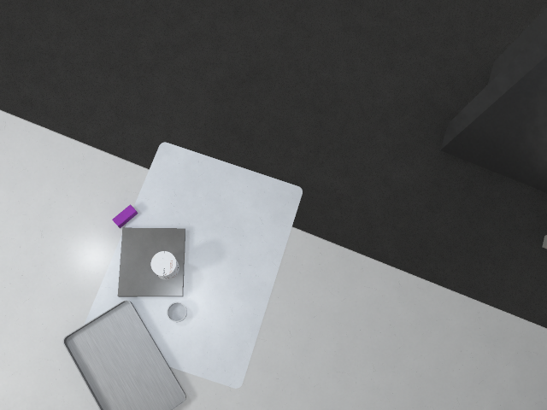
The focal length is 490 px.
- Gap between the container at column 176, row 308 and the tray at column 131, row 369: 41 millimeters
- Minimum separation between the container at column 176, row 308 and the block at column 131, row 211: 169 millimeters
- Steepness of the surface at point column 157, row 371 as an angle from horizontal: 0 deg
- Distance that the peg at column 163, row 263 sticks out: 55 millimeters
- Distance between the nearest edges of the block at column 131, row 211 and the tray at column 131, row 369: 131 millimeters
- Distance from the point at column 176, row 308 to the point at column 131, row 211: 194 millimeters
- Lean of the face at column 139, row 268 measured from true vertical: 90 deg
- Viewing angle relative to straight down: 17 deg
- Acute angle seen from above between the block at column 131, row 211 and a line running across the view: 44 deg
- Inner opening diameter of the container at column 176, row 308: 31 millimeters
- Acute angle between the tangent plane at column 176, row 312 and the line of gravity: 90 deg
